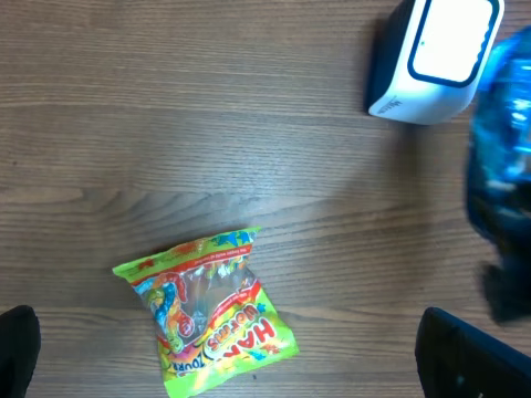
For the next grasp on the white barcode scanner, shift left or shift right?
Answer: right
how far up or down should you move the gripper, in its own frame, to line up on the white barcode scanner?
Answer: 5.7 centimetres up
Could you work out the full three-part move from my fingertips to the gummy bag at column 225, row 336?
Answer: 0.2 centimetres to the right / 20.5 centimetres down / 18.8 centimetres forward
